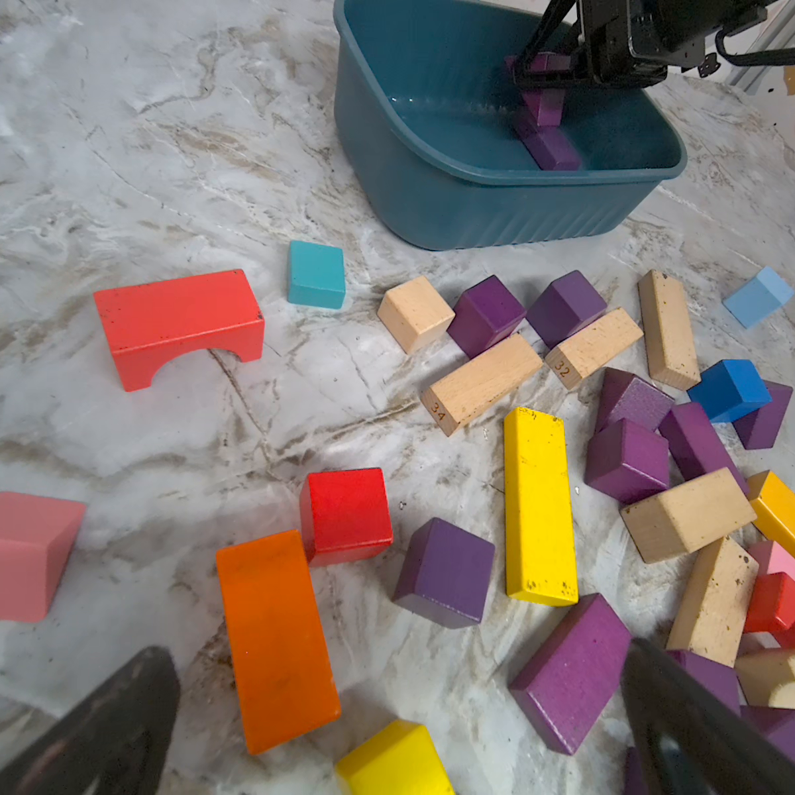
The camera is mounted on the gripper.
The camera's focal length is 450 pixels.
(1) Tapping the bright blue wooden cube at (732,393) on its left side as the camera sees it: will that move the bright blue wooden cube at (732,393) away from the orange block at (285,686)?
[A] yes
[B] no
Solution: [A]
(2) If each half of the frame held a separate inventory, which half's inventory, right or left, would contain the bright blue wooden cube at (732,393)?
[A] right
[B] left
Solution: [A]
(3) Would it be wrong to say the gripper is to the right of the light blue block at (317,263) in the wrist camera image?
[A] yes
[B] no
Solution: [B]
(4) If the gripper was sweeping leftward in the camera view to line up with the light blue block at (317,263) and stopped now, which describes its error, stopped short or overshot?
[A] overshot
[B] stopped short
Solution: [B]
